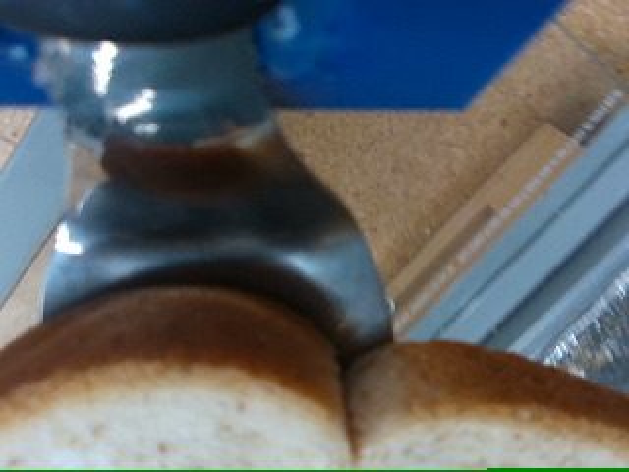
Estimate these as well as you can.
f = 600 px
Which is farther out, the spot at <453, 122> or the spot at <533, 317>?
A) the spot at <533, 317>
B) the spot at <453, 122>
B) the spot at <453, 122>
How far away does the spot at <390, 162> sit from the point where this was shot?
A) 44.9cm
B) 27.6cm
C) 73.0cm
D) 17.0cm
B) 27.6cm
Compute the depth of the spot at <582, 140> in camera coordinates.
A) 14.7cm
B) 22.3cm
B) 22.3cm
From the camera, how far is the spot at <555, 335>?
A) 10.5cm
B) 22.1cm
B) 22.1cm
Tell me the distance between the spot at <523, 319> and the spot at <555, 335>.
1.2cm.
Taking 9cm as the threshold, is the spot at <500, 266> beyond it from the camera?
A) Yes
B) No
A) Yes
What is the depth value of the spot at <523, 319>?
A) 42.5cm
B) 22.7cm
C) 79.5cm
B) 22.7cm
